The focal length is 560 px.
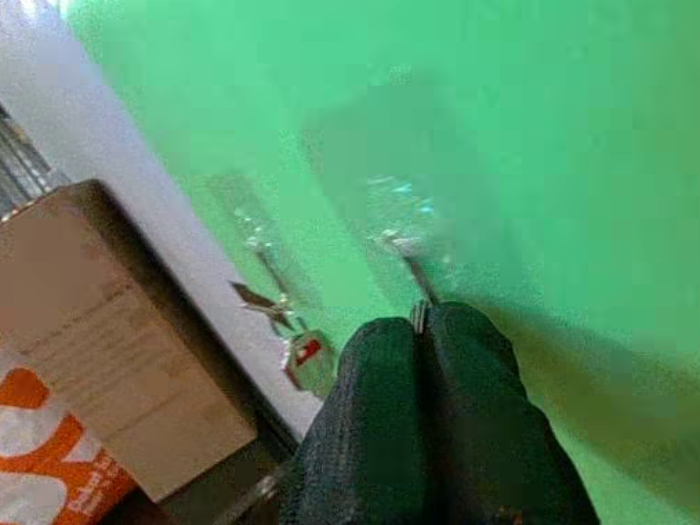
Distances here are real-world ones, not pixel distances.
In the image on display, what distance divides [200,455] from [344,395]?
0.761 m

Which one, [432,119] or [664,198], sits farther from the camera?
[432,119]

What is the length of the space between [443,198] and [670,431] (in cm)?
4.8

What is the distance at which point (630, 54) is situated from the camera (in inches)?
2.09

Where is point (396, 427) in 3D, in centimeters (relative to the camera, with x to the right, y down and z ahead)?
(0.6, 2.0, 6.5)

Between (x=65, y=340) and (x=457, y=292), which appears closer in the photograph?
(x=457, y=292)

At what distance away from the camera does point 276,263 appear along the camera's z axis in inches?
7.83

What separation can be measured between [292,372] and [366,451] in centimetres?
14.1

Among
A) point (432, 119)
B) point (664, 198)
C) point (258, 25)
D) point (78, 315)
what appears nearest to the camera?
point (664, 198)

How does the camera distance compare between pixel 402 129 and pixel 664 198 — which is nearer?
pixel 664 198

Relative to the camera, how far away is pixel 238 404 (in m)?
0.767

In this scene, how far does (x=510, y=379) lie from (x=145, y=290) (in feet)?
2.307

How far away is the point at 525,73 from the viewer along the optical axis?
62 mm

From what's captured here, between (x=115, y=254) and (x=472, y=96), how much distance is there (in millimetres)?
702

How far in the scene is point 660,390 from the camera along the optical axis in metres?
0.075

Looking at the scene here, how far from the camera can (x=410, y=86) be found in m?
0.078

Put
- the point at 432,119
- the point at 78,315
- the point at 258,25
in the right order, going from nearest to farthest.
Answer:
the point at 432,119, the point at 258,25, the point at 78,315

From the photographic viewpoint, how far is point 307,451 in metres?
0.068

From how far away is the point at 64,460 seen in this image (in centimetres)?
77.2

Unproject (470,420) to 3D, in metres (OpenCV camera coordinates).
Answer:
(0.014, 0.019, 0.064)

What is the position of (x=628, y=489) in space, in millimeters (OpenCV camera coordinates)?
(49, 40, 94)

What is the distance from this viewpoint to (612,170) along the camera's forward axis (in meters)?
0.061

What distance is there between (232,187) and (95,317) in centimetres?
60.4
